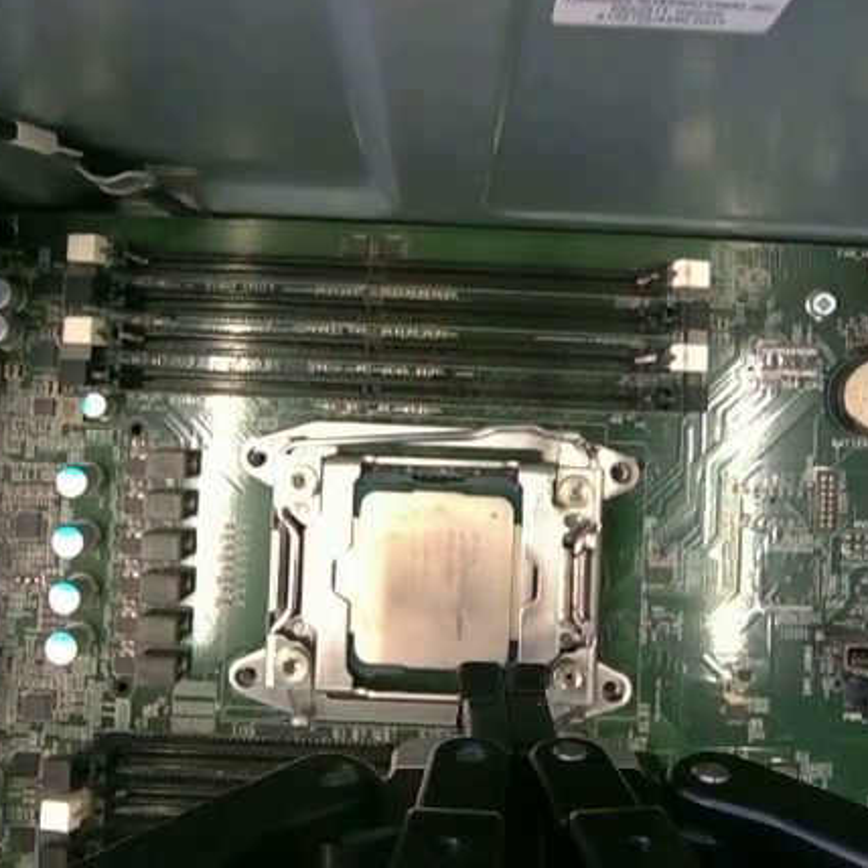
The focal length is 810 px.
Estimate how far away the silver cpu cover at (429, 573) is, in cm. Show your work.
Physical size ~ 8.2 cm
Edges: (271, 569), (597, 579)
Size in the image = sqrt((597 - 271)**2 + (579 - 569)**2) = 326 px
Depth = focal length * physical size / size in the image = 810 * 8.2 / 326 = 20.4 cm
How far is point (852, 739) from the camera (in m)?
0.207
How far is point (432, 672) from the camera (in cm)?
20.2
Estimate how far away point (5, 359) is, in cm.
20.8
